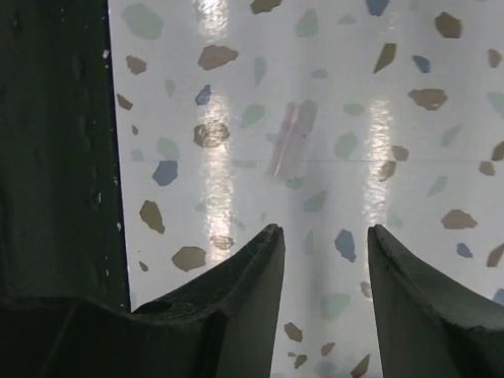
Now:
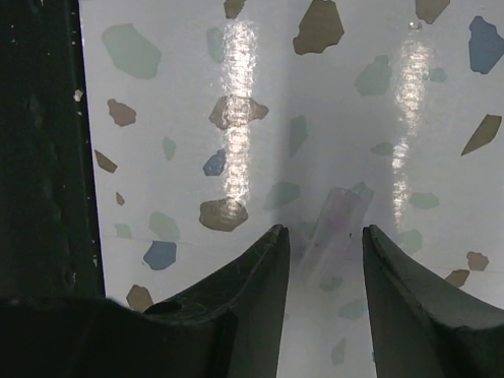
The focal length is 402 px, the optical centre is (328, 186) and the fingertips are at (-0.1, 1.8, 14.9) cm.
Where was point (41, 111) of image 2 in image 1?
[79, 67]
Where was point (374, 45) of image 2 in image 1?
[304, 3]
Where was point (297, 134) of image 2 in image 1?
[259, 69]
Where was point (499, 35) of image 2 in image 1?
out of view
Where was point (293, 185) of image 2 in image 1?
[259, 106]
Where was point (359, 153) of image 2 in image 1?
[303, 78]
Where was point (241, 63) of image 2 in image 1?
[217, 23]
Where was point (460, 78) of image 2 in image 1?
[363, 20]
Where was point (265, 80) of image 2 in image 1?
[234, 33]
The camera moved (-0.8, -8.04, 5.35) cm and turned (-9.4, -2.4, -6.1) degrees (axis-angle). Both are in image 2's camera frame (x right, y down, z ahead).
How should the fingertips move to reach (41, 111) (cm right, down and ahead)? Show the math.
In image 1: (79, 67)
Lens distortion: small
Without the rotation = (79, 67) rotated by (9.4, 2.4, 6.1) degrees = (103, -32)
Disparity in y = -32 − 111 = -143 px
Pixels from centre = -32 − 186 = -218 px
Depth = (focal length × move down − pixels from centre × move ahead) ÷ disparity = (402 × (-8.04) − (-218) × 5.35) ÷ (-143) = (-3232.08 − (-1166.3)) ÷ (-143) = -2065.78 ÷ (-143) = 14.4 cm
Right of the camera ≈ -10.5 cm
Down from the camera ≈ -2.7 cm
From the fingertips = (right, down, depth) − fingertips = (-10.5, -2.7, 14.4) − (-0.1, 1.8, 14.9) = (-10.4, -4.5, -0.5) cm
If I closed now, would that point be between the fingertips? no
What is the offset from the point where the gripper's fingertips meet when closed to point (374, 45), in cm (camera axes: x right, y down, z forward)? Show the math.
In image 1: (304, 3)
Lens distortion: small
Without the rotation = (304, 3) rotated by (9.4, 2.4, 6.1) degrees = (345, -84)
Disparity in y = -84 − 45 = -129 px
Pixels from centre = -84 − 186 = -270 px
Depth = (focal length × move down − pixels from centre × move ahead) ÷ disparity = (402 × (-8.04) − (-270) × 5.35) ÷ (-129) = (-3232.08 − (-1444.5)) ÷ (-129) = -1787.58 ÷ (-129) = 13.9 cm
Right of the camera = (x − centre x) × depth ÷ focal length = (374 − 328) × 13.9 ÷ 402 = 1.6 cm
Down from the camera = (y − centre y) × depth ÷ focal length = (45 − 186) × 13.9 ÷ 402 = -4.9 cm
From the fingertips = (right, down, depth) − fingertips = (1.6, -4.9, 13.9) − (-0.1, 1.8, 14.9) = (1.7, -6.7, -1.0) cm
If I closed now, would that point be between the fingertips? no
